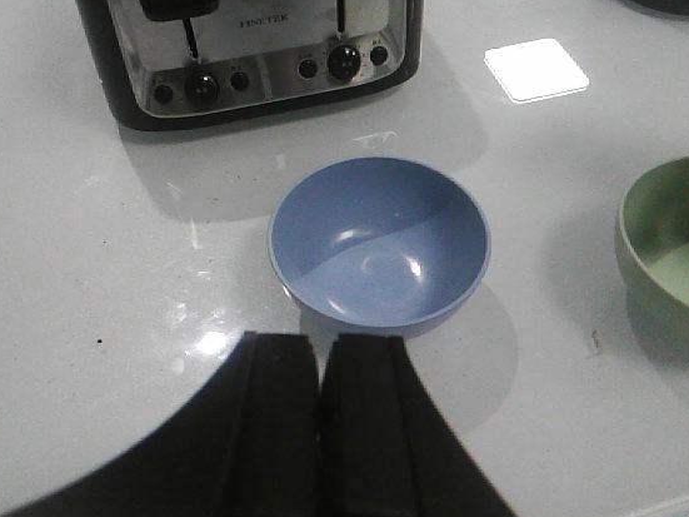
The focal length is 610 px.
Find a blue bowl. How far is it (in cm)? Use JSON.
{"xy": [379, 244], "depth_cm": 42.9}
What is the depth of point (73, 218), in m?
0.465
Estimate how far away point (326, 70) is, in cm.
49.5
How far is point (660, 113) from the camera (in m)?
0.512
